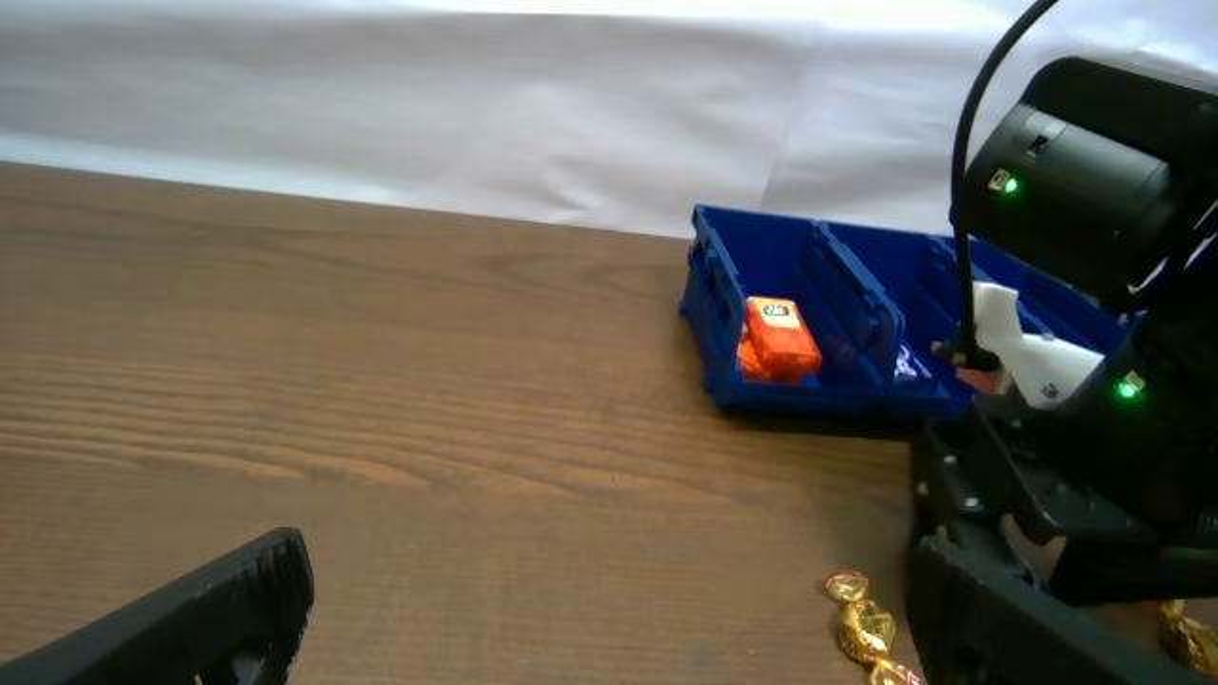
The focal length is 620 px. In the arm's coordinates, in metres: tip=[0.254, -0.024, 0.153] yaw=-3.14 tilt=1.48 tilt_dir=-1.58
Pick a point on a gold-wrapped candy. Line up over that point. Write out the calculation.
Gold-wrapped candy: pixel (868, 625)
Spot straight below the gripper: below the image
Offset right in the image ≈ 0.147 m
Offset up in the image ≈ 0.113 m
Image right, in the arm's axes = (cos(yaw), sin(yaw)) = (cos(-3.14), sin(-3.14)) = (-1.000, -0.002)
Image up, in the arm's axes = (-sin(yaw), cos(yaw)) = (0.002, -1.000)
Move = offset right × image right + offset up × image up = 0.147 × (-1.000, -0.002) + 0.113 × (0.002, -1.000) = (-0.147, -0.113) m
Target = tip + move = (0.254, -0.024) + (-0.147, -0.113) = (0.107, -0.137) m
Distance to move = √((-0.147)² + (-0.113)²) = 0.185 m
Lined up before moving (within 0.02 m)? 0.185 ≥ 0.02, so no
